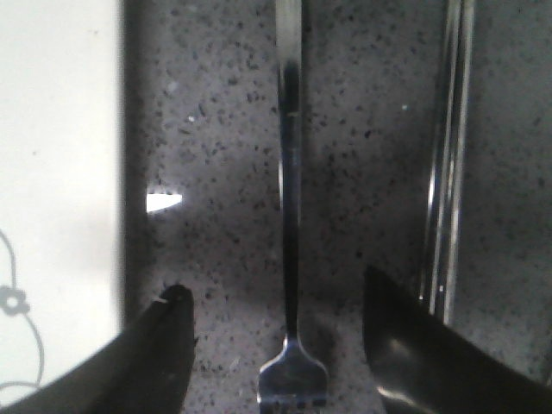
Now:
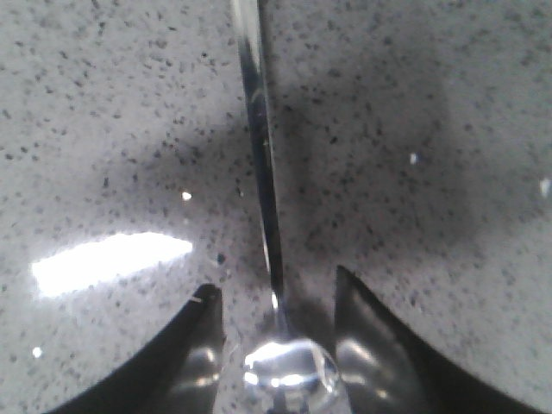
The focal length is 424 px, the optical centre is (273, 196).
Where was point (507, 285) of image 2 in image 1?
out of view
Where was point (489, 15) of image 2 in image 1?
out of view
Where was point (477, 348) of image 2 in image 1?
out of view
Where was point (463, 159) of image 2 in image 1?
out of view
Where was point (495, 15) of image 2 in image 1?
out of view
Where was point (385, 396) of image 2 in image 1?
on the gripper
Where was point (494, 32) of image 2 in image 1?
out of view
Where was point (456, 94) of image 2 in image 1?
out of view
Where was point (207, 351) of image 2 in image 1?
on the gripper
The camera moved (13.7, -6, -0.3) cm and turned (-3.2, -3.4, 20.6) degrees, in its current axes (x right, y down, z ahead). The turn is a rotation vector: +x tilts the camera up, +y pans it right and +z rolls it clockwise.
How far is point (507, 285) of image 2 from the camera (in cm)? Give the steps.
Match in image 1: out of view, so can't triangulate
Depth ≈ 15.5 cm
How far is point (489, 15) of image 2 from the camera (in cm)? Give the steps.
Match in image 1: out of view, so can't triangulate
Depth ≈ 13.4 cm
